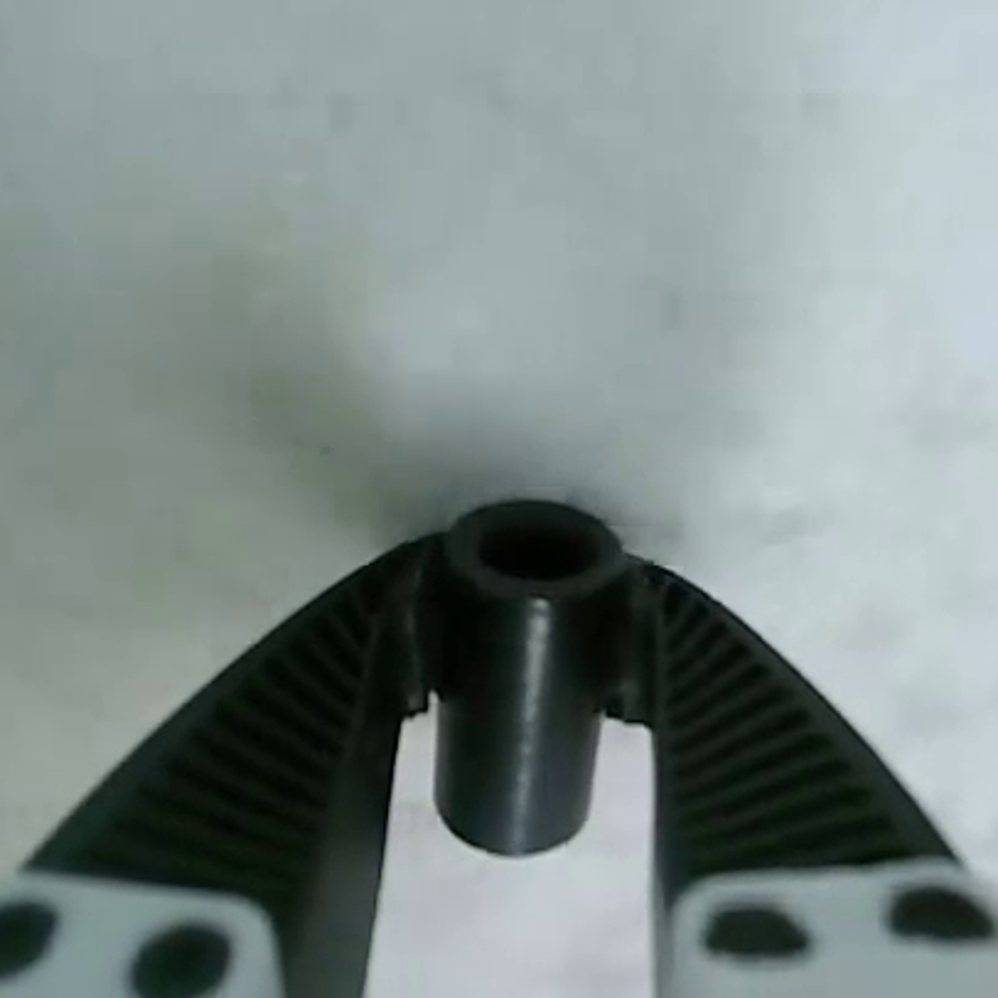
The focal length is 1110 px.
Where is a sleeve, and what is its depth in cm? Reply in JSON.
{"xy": [529, 679], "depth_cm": 11.9}
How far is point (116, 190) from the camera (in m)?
0.11
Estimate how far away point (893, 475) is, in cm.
12.6
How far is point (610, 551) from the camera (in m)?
0.12
